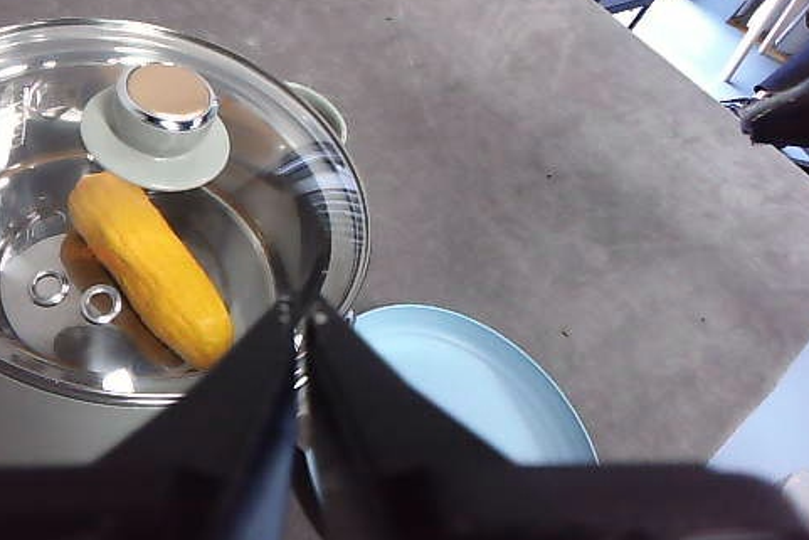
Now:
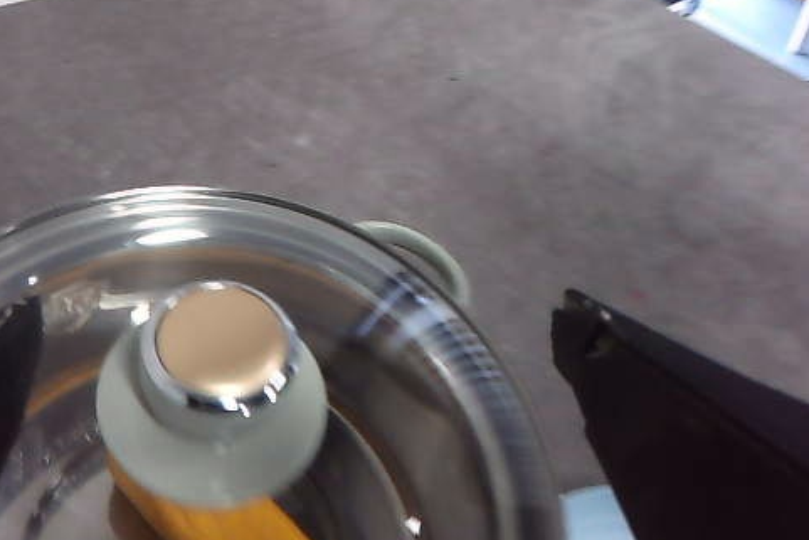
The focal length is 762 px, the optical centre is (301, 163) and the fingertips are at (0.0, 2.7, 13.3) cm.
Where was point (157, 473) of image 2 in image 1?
[115, 161]
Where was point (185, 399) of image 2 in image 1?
[142, 116]
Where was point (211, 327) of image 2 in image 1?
[164, 88]
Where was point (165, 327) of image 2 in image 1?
[134, 77]
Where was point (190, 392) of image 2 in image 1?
[146, 113]
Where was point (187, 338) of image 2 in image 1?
[148, 89]
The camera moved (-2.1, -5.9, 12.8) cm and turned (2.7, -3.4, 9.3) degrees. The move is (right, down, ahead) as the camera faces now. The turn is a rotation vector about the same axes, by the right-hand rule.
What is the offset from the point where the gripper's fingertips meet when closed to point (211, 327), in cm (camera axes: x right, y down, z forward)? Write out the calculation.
Match in image 1: (164, 88)
Lens distortion: small
With the camera's turn undone = (164, 88) rotated by (-2.7, 3.4, -9.3) degrees = (203, 144)
Disparity in y = 144 - 327 = -183 px
Pixels from centre = 144 - 163 = -19 px
Depth = (focal length * move down - pixels from centre * move ahead) / disparity = (762 * (-5.9) - (-19) * 12.8) / (-183) = (-4495.8 - (-243.2)) / (-183) = -4252.6 / (-183) = 23.2 cm
Right of the camera = (x - centre x) * depth / focal length = (211 - 301) * 23.2 / 762 = -2.7 cm
Down from the camera = (y - centre y) * depth / focal length = (327 - 163) * 23.2 / 762 = 5.0 cm
From the fingertips = (right, down, depth) - fingertips = (-2.7, 5.0, 23.2) - (0.0, 2.7, 13.3) = (-2.7, 2.3, 9.9) cm
If I closed now, would that point be between the fingertips? no
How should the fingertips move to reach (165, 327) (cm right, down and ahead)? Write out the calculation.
Match in image 1: (134, 77)
Lens distortion: small
With the camera's turn undone = (134, 77) rotated by (-2.7, 3.4, -9.3) degrees = (173, 138)
Disparity in y = 138 - 327 = -189 px
Pixels from centre = 138 - 163 = -25 px
Depth = (focal length * move down - pixels from centre * move ahead) / disparity = (762 * (-5.9) - (-25) * 12.8) / (-189) = (-4495.8 - (-320)) / (-189) = -4175.8 / (-189) = 22.1 cm
Right of the camera = (x - centre x) * depth / focal length = (165 - 301) * 22.1 / 762 = -3.9 cm
Down from the camera = (y - centre y) * depth / focal length = (327 - 163) * 22.1 / 762 = 4.8 cm
From the fingertips = (right, down, depth) - fingertips = (-3.9, 4.8, 22.1) - (0.0, 2.7, 13.3) = (-3.9, 2.1, 8.8) cm
If I closed now, would that point be between the fingertips? no
